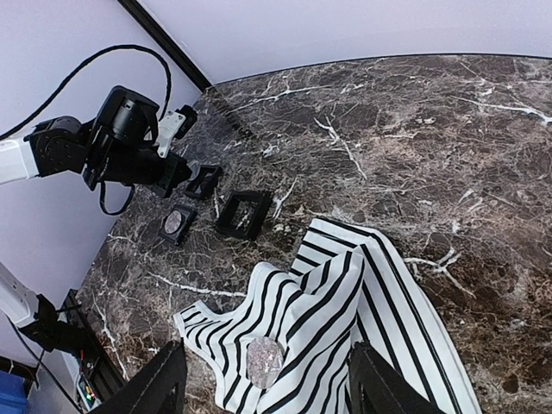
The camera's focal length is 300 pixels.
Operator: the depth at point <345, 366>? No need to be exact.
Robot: 23 cm
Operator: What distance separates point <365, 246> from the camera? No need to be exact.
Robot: 30 cm
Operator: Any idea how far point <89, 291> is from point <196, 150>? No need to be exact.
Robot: 42 cm
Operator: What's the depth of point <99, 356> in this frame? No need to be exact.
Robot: 44 cm
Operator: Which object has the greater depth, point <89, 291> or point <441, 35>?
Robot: point <89, 291>
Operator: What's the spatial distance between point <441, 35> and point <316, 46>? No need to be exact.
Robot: 26 cm
